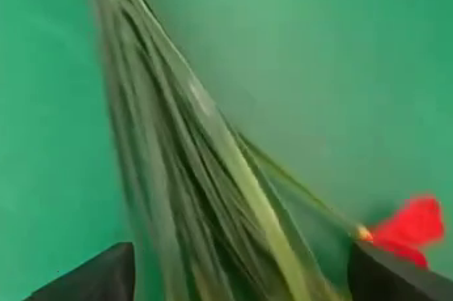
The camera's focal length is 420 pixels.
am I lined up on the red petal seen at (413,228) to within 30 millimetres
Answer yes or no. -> No.
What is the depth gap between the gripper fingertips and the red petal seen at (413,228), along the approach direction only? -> 12 millimetres.
